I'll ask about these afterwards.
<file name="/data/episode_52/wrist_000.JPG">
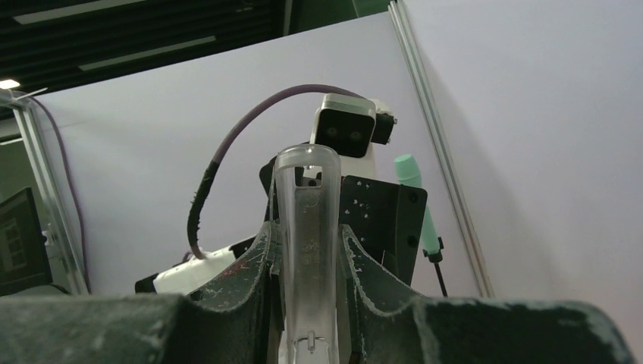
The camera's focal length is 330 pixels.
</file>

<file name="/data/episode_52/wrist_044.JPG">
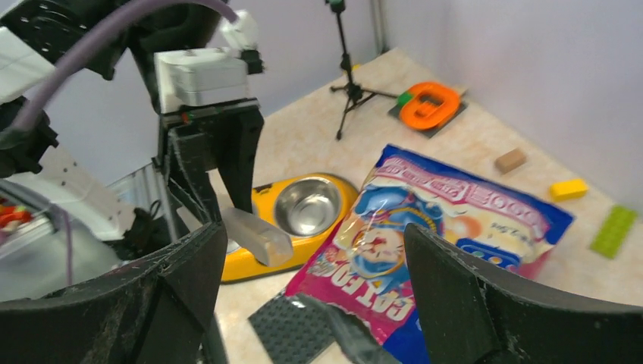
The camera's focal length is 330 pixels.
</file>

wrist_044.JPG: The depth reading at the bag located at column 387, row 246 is 41.4cm.
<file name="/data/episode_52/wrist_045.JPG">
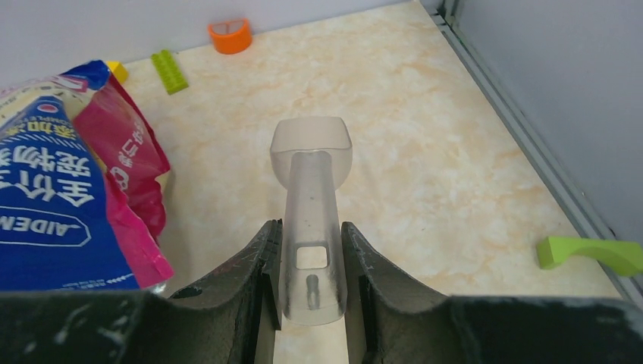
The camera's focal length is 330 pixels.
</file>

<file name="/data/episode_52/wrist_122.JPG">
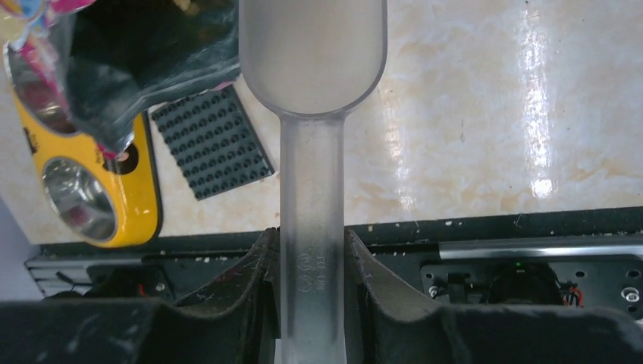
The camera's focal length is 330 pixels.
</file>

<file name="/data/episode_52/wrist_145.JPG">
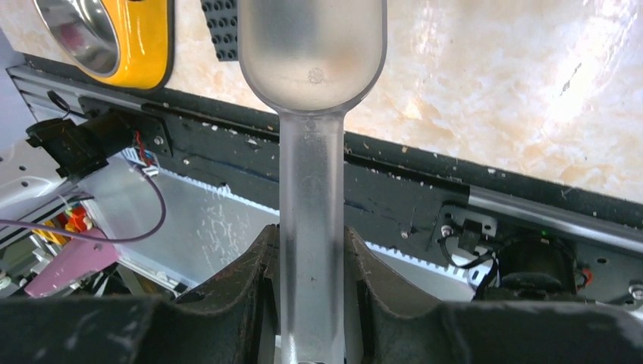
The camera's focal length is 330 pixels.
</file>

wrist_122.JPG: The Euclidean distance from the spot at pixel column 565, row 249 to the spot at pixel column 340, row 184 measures 30.7cm.
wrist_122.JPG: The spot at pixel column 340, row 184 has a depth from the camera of 12.3cm.
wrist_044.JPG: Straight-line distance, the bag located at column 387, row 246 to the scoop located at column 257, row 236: 21.5cm.
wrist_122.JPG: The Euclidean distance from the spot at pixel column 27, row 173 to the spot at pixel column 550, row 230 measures 78.5cm.
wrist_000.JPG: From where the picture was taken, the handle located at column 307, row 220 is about 11.9cm away.
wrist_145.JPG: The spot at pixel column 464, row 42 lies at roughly 26.3cm from the camera.
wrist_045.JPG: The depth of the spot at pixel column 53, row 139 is 22.6cm.
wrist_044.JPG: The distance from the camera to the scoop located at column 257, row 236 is 24.8cm.
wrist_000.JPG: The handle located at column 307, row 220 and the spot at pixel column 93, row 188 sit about 89.0cm from each other.
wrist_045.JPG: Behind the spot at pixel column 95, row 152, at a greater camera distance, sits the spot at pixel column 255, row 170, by 13.6cm.
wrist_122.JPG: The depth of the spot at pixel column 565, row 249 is 31.5cm.
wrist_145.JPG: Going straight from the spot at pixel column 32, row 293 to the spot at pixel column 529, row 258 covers 104.4cm.
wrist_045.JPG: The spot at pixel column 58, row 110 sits 25.4cm from the camera.
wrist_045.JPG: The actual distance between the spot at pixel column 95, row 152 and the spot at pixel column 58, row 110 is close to 4.1cm.
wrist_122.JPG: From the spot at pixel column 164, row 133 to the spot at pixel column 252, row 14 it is 35.0cm.
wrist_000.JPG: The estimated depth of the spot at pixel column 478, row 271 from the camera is 95.2cm.
